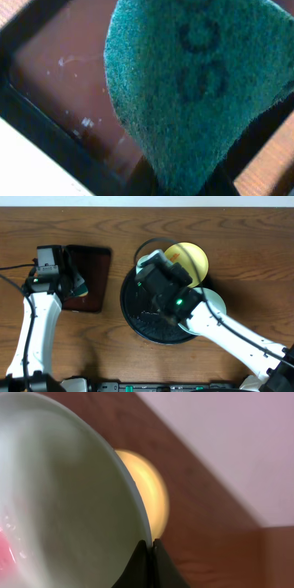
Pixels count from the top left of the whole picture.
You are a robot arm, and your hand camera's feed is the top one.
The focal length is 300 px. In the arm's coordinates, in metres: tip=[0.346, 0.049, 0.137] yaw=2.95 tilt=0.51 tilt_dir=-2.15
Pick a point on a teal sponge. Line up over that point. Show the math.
Teal sponge: at (202, 74)
Going straight down, the gripper lands at: (175, 160)
Gap right in the image ≈ 0.000 m
Gap up in the image ≈ 0.030 m
Image right, in the arm's axes = (cos(yaw), sin(yaw)) = (cos(2.95), sin(2.95)) = (-0.982, 0.190)
Image up, in the arm's axes = (-sin(yaw), cos(yaw)) = (-0.190, -0.982)
Move = gap right × image right + gap up × image up = 0.000 × (-0.982, 0.190) + 0.030 × (-0.190, -0.982) = (-0.006, -0.029) m
Target = tip + move = (0.346, 0.049) + (-0.006, -0.029) = (0.340, 0.020) m
Distance to move = √((-0.006)² + (-0.029)²) = 0.030 m
Lined up to begin with (within 0.02 m)? 0.030 ≥ 0.02, so no
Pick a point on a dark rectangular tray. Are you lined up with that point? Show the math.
Dark rectangular tray: at (5, 74)
Going straight down, the gripper lands at: (175, 160)
Gap right in the image ≈ -0.100 m
Gap up in the image ≈ 0.020 m
Image right, in the arm's axes = (cos(yaw), sin(yaw)) = (cos(2.95), sin(2.95)) = (-0.982, 0.190)
Image up, in the arm's axes = (-sin(yaw), cos(yaw)) = (-0.190, -0.982)
Move = gap right × image right + gap up × image up = -0.100 × (-0.982, 0.190) + 0.020 × (-0.190, -0.982) = (0.094, -0.039) m
Target = tip + move = (0.346, 0.049) + (0.094, -0.039) = (0.440, 0.010) m
Distance to move = √(0.094² + (-0.039)²) = 0.102 m
Lined up (within 0.02 m)? 0.102 ≥ 0.02, so no
